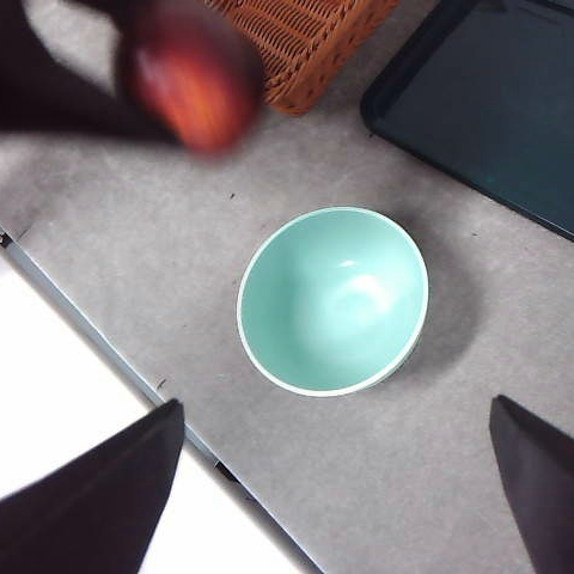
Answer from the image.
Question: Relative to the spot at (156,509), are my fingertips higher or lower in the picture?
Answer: Higher.

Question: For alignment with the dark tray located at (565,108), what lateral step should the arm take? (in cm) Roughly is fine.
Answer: Right: 16 cm.

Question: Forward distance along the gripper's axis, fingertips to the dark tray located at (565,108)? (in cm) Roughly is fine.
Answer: Approximately 29 cm.

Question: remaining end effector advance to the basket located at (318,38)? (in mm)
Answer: Approximately 320 mm.

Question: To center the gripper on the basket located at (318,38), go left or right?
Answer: Left.

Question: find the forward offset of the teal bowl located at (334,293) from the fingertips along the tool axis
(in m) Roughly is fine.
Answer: Approximately 0.25 m.

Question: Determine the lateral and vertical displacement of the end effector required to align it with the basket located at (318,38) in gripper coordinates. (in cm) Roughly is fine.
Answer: Left: 1 cm, up: 10 cm.

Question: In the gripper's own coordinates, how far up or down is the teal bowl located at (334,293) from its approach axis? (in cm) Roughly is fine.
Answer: Down: 7 cm.

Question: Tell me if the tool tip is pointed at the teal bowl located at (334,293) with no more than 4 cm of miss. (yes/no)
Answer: No.

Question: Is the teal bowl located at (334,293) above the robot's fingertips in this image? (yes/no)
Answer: Yes.

